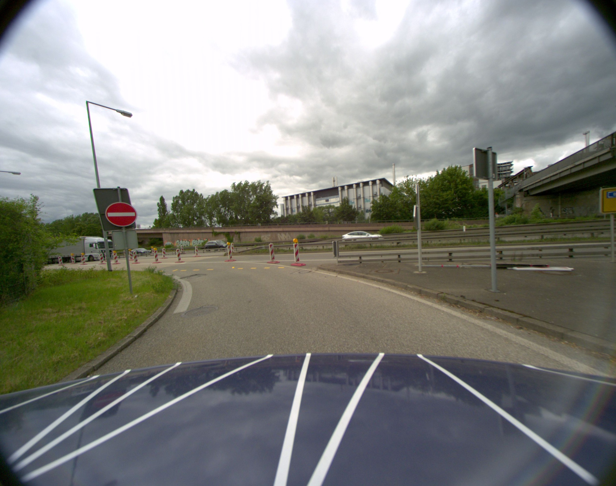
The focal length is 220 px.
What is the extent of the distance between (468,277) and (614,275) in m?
3.15

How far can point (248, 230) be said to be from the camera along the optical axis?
1932 inches

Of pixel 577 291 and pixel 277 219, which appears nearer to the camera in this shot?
pixel 577 291

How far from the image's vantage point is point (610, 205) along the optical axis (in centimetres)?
643

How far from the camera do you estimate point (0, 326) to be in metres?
4.26

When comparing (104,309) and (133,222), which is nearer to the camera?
(104,309)

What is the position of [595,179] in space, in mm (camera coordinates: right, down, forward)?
(34492, -7906, 26014)

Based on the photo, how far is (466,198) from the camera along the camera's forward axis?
4409cm

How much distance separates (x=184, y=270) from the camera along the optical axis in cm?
1514

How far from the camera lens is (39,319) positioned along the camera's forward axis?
4.77 meters

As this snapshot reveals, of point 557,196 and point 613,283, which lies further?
point 557,196

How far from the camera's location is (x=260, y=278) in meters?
10.0

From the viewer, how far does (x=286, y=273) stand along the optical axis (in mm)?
10885

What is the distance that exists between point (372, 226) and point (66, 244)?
35.6 metres

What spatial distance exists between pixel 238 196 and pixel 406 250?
61.3 m

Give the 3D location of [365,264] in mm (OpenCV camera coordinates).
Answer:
(2965, 1021, 11347)

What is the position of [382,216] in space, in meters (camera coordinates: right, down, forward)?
(16.51, -6.43, 48.37)

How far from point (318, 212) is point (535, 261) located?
185ft

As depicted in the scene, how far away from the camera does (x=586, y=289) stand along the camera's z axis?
4693 millimetres

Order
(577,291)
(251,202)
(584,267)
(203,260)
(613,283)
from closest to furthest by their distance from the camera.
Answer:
1. (577,291)
2. (613,283)
3. (584,267)
4. (203,260)
5. (251,202)

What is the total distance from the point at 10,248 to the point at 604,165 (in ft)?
132

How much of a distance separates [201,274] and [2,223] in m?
8.01

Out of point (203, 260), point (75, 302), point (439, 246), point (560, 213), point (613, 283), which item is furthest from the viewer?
point (560, 213)
